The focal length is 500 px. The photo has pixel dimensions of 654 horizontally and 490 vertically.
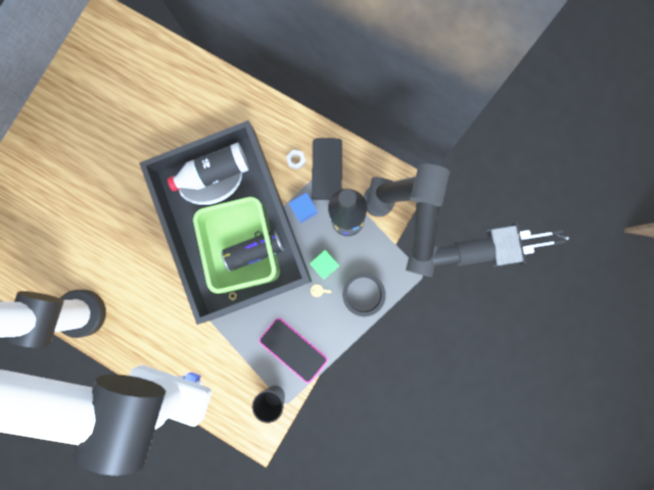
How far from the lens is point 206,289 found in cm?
114.2

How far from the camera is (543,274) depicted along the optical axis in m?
1.897

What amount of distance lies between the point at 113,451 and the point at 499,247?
2.531ft

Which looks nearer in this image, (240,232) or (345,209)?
(345,209)

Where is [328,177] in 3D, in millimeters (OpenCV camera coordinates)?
(4, -156, 1143)

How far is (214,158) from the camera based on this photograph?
1.064 m

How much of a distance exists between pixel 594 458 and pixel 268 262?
152.2cm

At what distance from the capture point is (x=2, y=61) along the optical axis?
1.081 metres

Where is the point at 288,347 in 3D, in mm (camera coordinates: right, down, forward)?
(-86, 231, 1118)

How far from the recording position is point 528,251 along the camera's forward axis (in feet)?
3.311

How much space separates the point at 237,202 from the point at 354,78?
0.449m

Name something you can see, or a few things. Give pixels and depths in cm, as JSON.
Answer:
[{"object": "phone", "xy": [326, 167], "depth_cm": 114.5}, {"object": "bin", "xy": [229, 233], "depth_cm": 114.6}, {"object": "block", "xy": [324, 264], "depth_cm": 109.3}]

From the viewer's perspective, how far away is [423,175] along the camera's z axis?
0.840 metres

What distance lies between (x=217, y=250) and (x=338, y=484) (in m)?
1.187

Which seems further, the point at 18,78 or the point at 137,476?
the point at 137,476

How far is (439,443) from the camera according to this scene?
1.867m

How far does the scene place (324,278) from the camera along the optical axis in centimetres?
110.3

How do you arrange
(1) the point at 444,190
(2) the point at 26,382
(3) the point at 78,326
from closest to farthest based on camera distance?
1. (2) the point at 26,382
2. (1) the point at 444,190
3. (3) the point at 78,326
